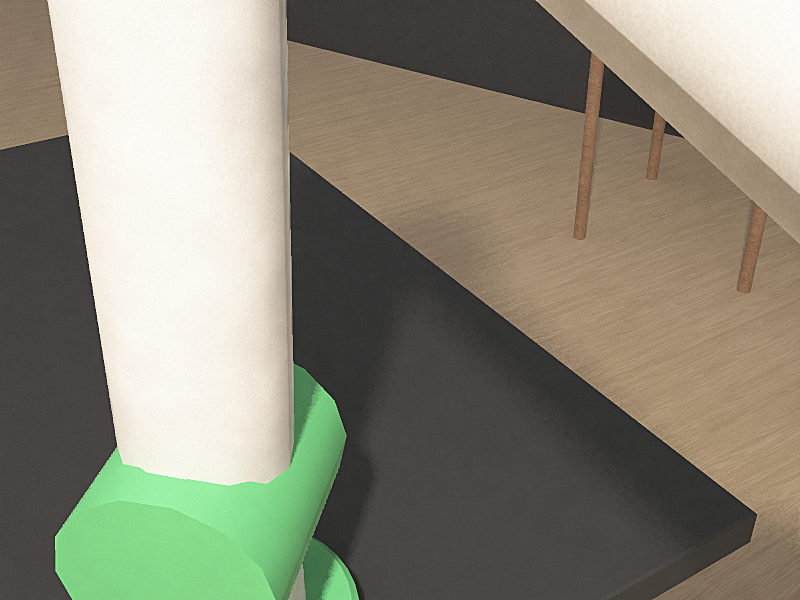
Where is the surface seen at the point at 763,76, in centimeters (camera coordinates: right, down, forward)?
(5.7, -3.5, 14.9)

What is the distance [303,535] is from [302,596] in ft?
0.249

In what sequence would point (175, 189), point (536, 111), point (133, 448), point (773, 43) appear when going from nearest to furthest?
point (773, 43)
point (175, 189)
point (133, 448)
point (536, 111)

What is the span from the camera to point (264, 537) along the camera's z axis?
0.406 meters

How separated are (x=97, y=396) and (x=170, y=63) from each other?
0.469 metres

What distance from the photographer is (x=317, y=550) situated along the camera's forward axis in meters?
0.544

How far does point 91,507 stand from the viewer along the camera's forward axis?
39.8cm

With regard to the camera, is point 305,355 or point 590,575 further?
point 305,355

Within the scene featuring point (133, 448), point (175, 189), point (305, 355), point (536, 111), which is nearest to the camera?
point (175, 189)

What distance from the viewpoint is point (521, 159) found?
8.275 ft

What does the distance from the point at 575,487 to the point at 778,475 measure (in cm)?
101.5

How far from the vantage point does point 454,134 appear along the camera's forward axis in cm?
266.7

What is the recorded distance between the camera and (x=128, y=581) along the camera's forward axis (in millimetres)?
420

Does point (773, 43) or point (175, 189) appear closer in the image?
point (773, 43)

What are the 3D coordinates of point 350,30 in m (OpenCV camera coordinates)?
(-0.165, -0.900, 3.190)

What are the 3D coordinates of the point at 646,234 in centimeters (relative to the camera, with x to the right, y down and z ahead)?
(56.1, -14.9, 217.3)

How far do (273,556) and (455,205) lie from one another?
1937 millimetres

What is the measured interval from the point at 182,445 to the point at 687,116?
277 millimetres

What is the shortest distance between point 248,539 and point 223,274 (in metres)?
0.119

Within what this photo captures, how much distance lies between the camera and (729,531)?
0.603 meters

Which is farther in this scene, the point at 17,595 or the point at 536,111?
the point at 536,111

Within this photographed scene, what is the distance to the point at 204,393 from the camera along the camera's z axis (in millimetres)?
378

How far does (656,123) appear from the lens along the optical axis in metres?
2.330
